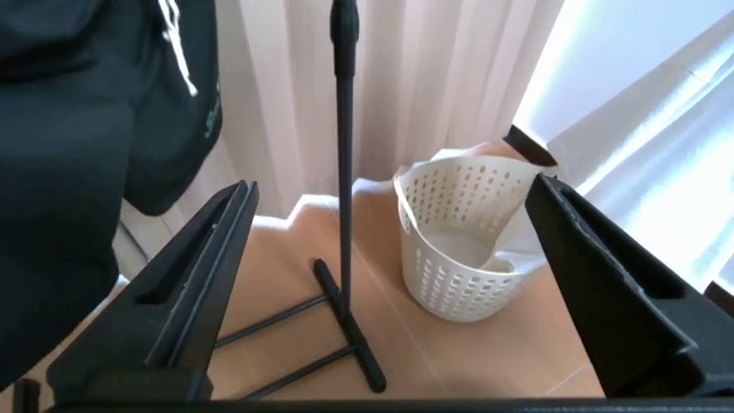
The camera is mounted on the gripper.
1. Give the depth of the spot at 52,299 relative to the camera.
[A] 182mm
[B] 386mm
[B]
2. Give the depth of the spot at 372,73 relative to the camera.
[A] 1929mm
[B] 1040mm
[B]
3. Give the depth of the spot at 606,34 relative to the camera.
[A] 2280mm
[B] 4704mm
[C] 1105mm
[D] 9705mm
[C]
